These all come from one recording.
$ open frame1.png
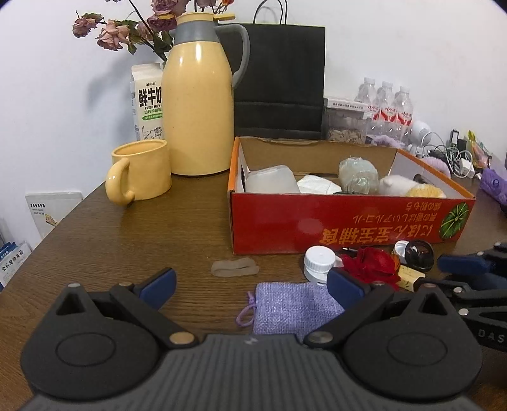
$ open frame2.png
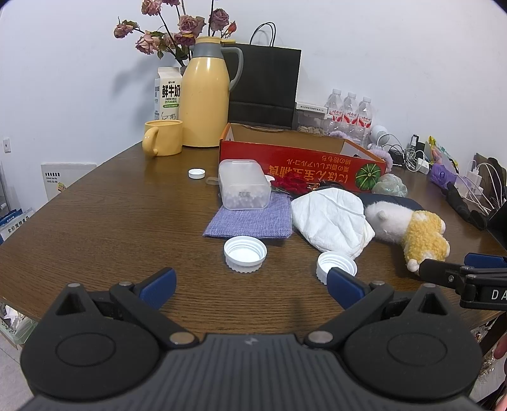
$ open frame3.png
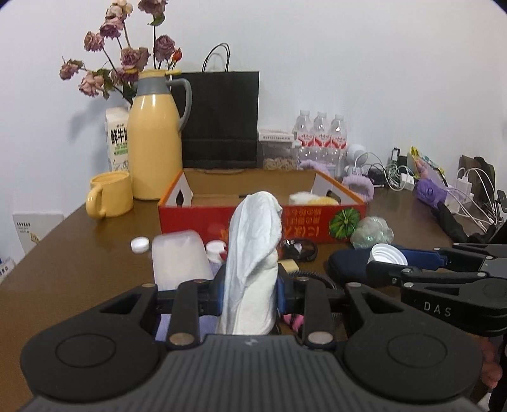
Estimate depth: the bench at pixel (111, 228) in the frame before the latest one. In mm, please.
257 mm
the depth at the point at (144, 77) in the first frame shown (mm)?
417 mm
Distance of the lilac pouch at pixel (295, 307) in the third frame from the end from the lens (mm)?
175 mm
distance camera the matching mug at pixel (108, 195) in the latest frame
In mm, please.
425 mm
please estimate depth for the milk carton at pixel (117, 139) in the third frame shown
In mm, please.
557 mm
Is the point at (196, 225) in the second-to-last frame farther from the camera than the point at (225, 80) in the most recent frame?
nope
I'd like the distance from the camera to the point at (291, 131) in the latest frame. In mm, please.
771 mm
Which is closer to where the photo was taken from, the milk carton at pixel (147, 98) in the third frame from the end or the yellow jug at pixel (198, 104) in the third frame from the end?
the yellow jug
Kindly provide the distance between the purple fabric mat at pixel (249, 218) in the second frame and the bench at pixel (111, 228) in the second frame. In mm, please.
176 mm
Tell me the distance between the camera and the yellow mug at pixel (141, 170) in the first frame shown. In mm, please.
323 mm
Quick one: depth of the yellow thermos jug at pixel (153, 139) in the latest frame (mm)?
490 mm
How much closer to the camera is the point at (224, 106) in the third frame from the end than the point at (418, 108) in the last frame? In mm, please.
359 mm
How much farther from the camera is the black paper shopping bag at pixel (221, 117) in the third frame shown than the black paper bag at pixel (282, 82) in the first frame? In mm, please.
147 mm
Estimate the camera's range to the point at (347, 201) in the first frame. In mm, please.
207 mm
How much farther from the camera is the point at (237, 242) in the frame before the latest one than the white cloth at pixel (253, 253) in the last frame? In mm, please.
117 mm
